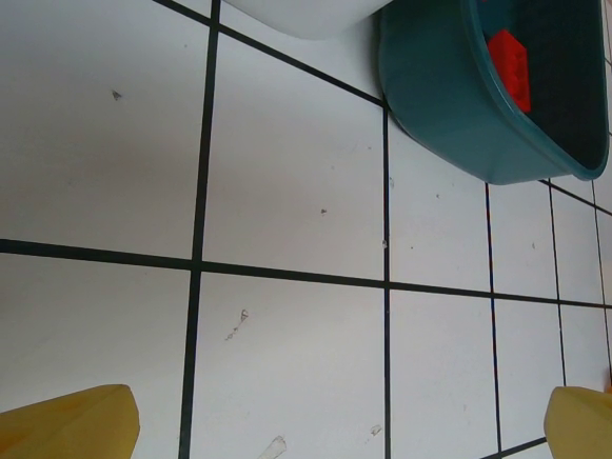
1. How far to the left or right of where the gripper is pointing is the teal container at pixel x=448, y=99? Measure in centimetres.
right by 5.1 cm
2. Please estimate the fingertips' distance from the red lego at pixel x=509, y=53. Measure in centimetres.
about 27.8 cm
3. Using the camera on the wrist, should the hand be nudged up or down to point right at the teal container?
up
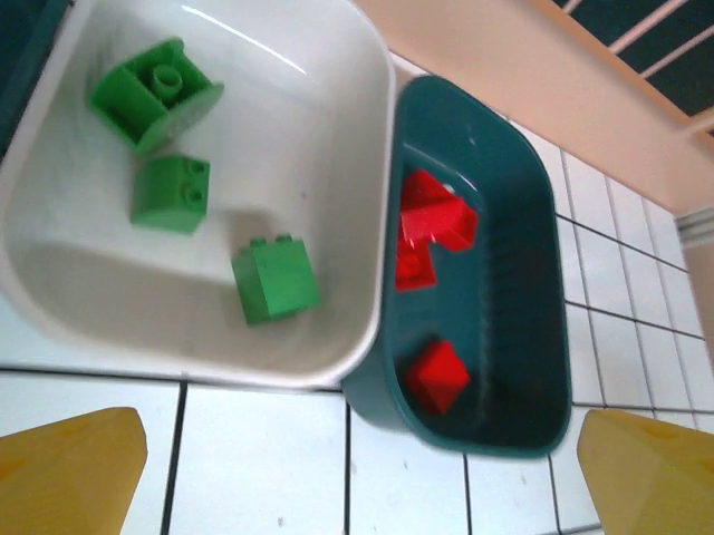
4. How far to the left or right of where the gripper is pointing is the small green plastic brick at pixel x=273, y=273? Measure in centimetres.
left by 4.5 cm
5. Please estimate the fingertips' distance from the green lego at pixel x=152, y=97. Measure in centimetres.
about 19.1 cm
6. Using the camera on the wrist, should the hand be nudged up or down to point right at the white container at pixel x=296, y=136?
up
